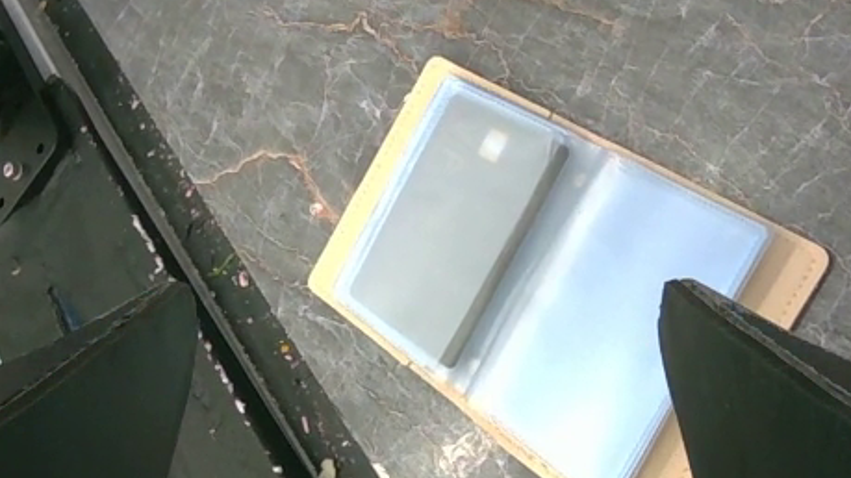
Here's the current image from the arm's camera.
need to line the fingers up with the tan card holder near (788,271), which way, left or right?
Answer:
I'm going with right.
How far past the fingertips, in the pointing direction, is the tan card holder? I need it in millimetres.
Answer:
The tan card holder is 49 mm ahead.
